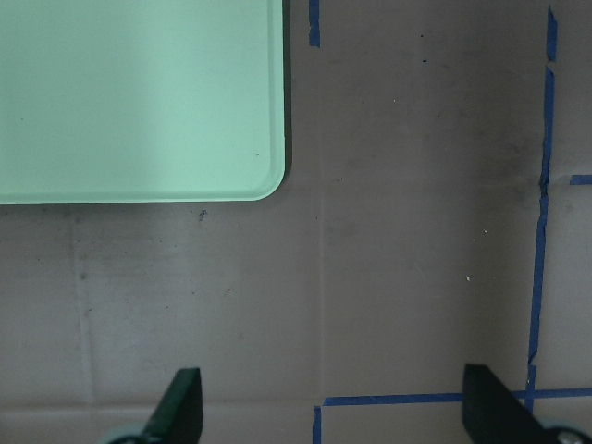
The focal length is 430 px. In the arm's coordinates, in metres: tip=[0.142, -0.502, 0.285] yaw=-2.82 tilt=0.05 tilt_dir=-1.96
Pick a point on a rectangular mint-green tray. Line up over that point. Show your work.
Rectangular mint-green tray: at (139, 92)
Going straight down, the gripper lands at: (301, 257)
Error right in the picture ≈ -0.155 m
Error up in the picture ≈ 0.169 m
Picture right, in the arm's axes = (cos(yaw), sin(yaw)) = (cos(-2.82), sin(-2.82)) = (-0.949, -0.316)
Picture up, in the arm's axes = (-sin(yaw), cos(yaw)) = (0.316, -0.949)
Move = error right * picture right + error up * picture up = -0.155 * (-0.949, -0.316) + 0.169 * (0.316, -0.949) = (0.200, -0.111) m
New position = tip + move = (0.142, -0.502) + (0.200, -0.111) = (0.342, -0.613) m
Length of the move = sqrt(0.200^2 + (-0.111)^2) = 0.229 m
Lined up to begin with (within 0.02 m)? 0.229 >= 0.02, so no
